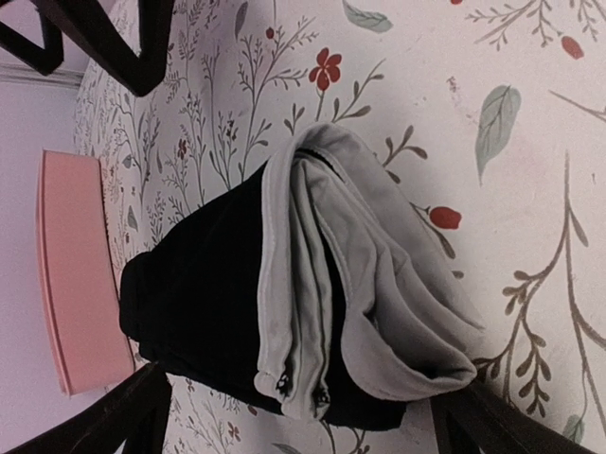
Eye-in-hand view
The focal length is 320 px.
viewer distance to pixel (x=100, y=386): 264 mm
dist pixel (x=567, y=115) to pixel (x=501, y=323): 65 mm
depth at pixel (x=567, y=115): 67 mm
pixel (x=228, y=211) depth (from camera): 146 mm
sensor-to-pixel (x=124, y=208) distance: 291 mm
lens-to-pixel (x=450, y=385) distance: 79 mm
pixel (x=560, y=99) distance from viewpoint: 68 mm
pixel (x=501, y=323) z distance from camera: 82 mm
